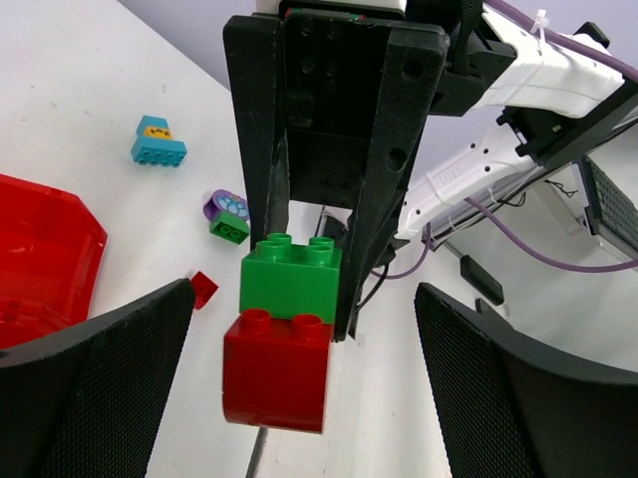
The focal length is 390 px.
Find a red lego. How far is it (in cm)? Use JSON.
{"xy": [278, 370], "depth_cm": 11.3}
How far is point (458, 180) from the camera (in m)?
0.488
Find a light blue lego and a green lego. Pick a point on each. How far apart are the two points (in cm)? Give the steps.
Light blue lego: pixel (159, 143), depth ≈ 51.6 cm
Green lego: pixel (290, 274), depth ≈ 12.7 cm
Difference across the image ≈ 24.6 cm
Depth difference = 51.6 - 12.7 = 38.9 cm
Distance = sqrt(difference across the image^2 + depth difference^2) = sqrt(24.6^2 + 38.9^2) = 46.0 cm
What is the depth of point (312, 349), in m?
0.112
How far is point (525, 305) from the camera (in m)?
1.201
